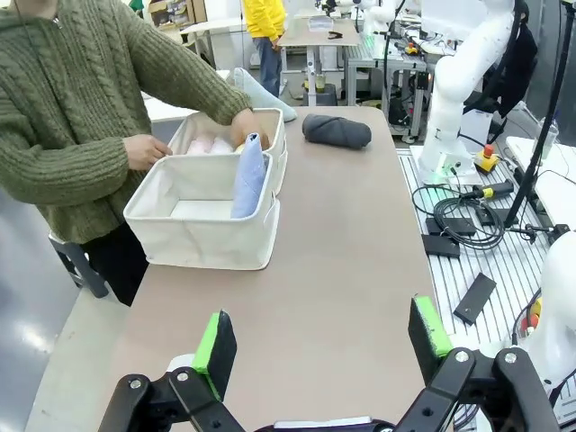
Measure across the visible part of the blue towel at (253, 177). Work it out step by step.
True size ~ 5.8 cm
Endpoints: (236, 174), (264, 180)
Apparent size = sqrt((264 - 236)**2 + (180 - 174)**2) = 29 px
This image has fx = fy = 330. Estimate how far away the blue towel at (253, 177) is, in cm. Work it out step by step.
Depth = focal length * true size / apparent size = 330 * 5.8 / 29 = 66.0 cm
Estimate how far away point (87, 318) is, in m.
1.555
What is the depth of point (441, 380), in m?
0.080
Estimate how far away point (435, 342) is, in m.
0.101
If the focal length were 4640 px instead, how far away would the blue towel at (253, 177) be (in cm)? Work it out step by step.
Depth = focal length * true size / apparent size = 4640 * 5.8 / 29 = 928.0 cm
